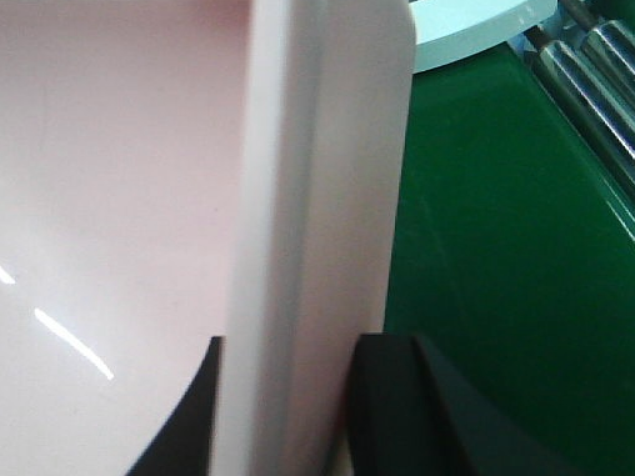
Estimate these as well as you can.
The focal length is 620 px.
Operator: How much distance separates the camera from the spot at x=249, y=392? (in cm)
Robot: 7.3 centimeters from the camera.
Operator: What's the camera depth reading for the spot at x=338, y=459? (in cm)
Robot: Around 10.2 centimeters.
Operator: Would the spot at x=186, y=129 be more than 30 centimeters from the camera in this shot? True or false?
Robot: false
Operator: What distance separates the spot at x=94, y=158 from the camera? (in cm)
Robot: Roughly 20.8 centimeters from the viewpoint.
